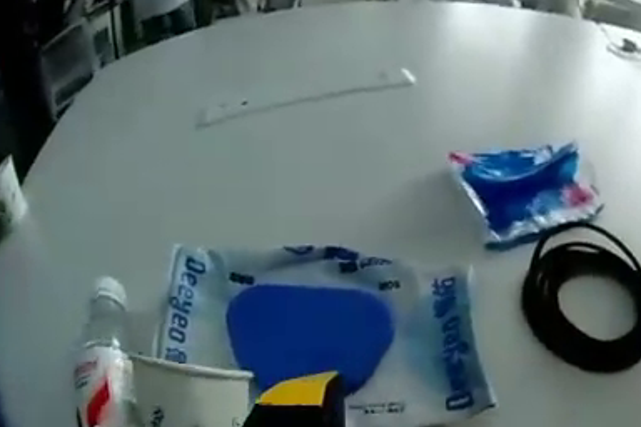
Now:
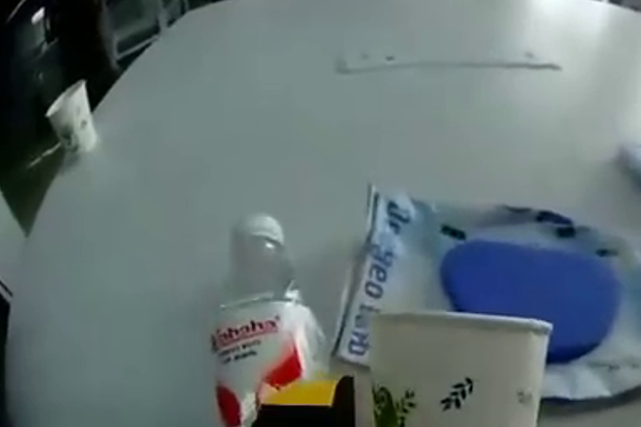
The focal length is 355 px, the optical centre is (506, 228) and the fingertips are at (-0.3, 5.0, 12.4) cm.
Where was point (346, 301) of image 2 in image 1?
[158, 345]
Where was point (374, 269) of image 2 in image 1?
[176, 317]
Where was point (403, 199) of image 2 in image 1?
[200, 253]
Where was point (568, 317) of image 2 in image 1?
[334, 358]
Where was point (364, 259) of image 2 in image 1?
[167, 309]
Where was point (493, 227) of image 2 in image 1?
[279, 270]
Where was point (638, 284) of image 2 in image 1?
[420, 318]
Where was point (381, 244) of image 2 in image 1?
[179, 295]
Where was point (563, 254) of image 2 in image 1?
[341, 291]
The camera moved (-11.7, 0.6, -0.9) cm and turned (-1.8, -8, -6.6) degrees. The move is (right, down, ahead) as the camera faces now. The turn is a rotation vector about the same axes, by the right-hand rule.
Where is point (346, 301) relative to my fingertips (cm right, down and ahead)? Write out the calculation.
Same point in image 1: (158, 345)
Lens distortion: too large to triangulate
Estimated depth ≈ 16.6 cm
Right of the camera ≈ -8.2 cm
Down from the camera ≈ 3.7 cm
From the fingertips = (right, down, depth) − fingertips = (-8.2, 3.7, 16.6) − (-0.3, 5.0, 12.4) = (-7.9, -1.3, 4.2) cm
Is that point where the fingertips would close? no
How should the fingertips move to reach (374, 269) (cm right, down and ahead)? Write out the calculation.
Same point in image 1: (176, 317)
Lens distortion: too large to triangulate
Estimated depth ≈ 17.9 cm
Right of the camera ≈ -7.0 cm
Down from the camera ≈ 2.2 cm
From the fingertips = (right, down, depth) − fingertips = (-7.0, 2.2, 17.9) − (-0.3, 5.0, 12.4) = (-6.7, -2.8, 5.5) cm
Is that point where the fingertips would close? no
